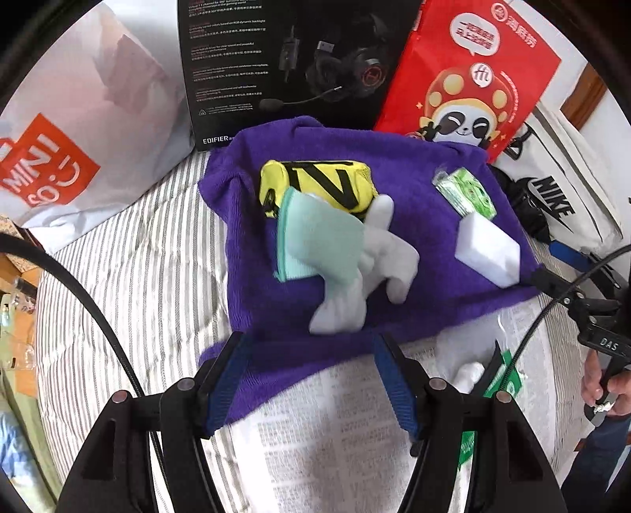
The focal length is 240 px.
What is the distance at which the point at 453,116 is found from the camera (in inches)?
8.24

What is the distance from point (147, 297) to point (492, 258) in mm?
320

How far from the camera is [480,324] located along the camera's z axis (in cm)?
19.7

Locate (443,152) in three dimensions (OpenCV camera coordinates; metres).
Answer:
(0.167, -0.153, 0.246)

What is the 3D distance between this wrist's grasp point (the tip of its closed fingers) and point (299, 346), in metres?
0.01

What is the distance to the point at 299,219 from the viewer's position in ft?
0.47

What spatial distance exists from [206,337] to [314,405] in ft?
0.31

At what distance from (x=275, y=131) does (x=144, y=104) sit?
0.13 metres

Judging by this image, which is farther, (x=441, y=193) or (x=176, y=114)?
(x=441, y=193)

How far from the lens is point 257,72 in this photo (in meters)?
0.16

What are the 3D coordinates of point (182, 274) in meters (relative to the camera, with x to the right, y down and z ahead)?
(-0.107, 0.001, 0.181)

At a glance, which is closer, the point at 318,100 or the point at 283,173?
the point at 283,173

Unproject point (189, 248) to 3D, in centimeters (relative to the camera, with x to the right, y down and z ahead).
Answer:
(-10.5, -2.2, 19.0)

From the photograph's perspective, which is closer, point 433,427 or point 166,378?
point 433,427

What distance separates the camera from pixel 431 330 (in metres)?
0.16

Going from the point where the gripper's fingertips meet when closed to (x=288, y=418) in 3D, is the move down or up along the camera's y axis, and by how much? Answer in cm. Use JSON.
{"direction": "down", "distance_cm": 6.7}

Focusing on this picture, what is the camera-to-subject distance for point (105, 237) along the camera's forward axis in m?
0.18

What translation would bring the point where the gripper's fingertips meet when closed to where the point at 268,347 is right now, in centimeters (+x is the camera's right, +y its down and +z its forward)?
(-2.4, 0.7, 0.1)

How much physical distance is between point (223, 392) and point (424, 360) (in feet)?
0.54

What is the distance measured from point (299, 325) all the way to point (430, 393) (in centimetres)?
11.2

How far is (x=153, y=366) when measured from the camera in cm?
14.8

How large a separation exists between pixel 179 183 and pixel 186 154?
4.0 centimetres

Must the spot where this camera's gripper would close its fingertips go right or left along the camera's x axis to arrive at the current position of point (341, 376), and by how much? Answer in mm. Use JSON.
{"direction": "right", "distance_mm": 22}

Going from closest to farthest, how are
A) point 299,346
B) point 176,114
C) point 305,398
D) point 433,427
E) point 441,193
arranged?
point 433,427
point 299,346
point 305,398
point 176,114
point 441,193

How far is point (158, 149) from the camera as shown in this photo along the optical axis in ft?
0.59

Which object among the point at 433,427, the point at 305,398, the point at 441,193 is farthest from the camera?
the point at 441,193

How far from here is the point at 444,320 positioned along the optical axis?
0.16m
